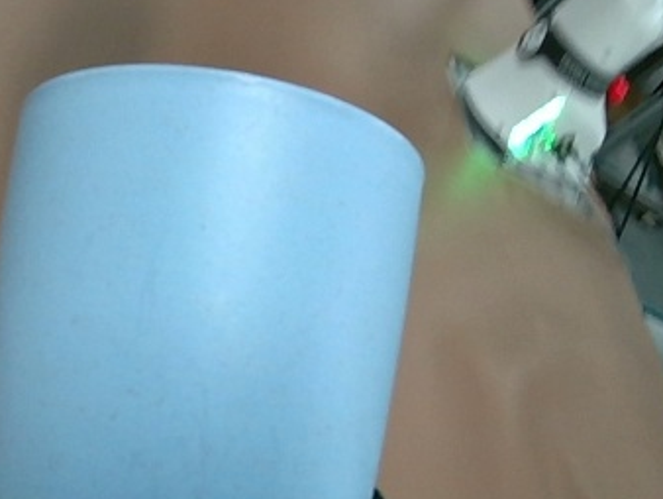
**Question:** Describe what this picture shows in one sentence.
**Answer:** A light-blue cup fills much of the left side over a blurry brown surface, with a pale device glowing green in the upper right.

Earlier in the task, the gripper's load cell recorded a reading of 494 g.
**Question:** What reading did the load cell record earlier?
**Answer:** 494 g

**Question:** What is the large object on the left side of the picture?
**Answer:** It is a light-blue cup.

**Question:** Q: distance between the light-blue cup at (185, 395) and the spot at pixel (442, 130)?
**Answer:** My estimate is 35.4 inches.

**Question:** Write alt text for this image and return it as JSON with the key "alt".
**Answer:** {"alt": "Close-up of a light-blue cup in front of a brown surface, with a whitish device giving off green light behind it"}

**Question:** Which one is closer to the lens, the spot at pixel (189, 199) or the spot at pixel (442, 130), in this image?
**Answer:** The spot at pixel (189, 199) is closer.

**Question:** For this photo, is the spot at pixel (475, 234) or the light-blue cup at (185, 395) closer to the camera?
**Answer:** That would be the light-blue cup at (185, 395).

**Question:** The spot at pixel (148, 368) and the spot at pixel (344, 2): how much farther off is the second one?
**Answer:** 35.7 inches, approximately.

